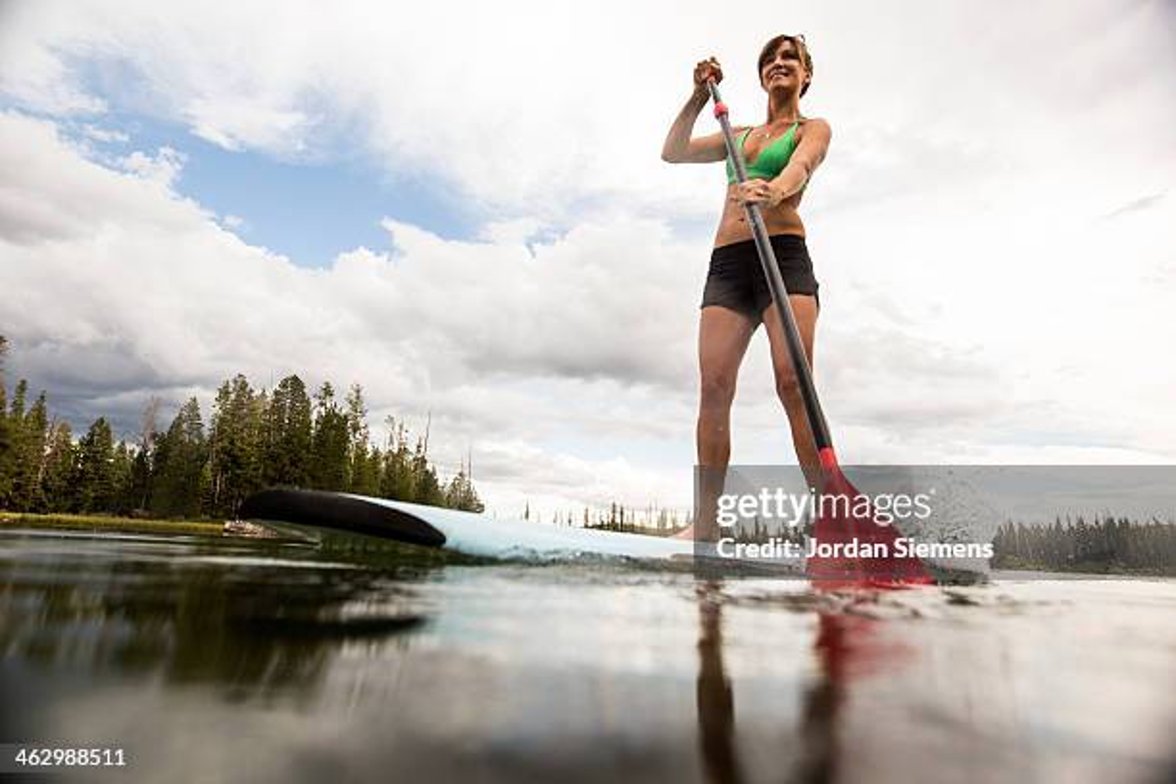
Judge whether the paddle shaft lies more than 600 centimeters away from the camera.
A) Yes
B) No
B)
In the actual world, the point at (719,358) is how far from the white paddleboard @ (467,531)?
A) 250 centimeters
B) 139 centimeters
B)
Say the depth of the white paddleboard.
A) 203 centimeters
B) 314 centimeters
A)
